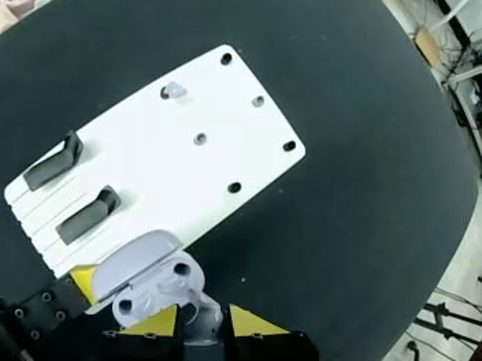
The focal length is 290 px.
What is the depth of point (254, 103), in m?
0.303
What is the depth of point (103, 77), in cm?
28.1
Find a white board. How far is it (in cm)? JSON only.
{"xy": [173, 155], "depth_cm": 28.5}
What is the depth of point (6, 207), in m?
0.255
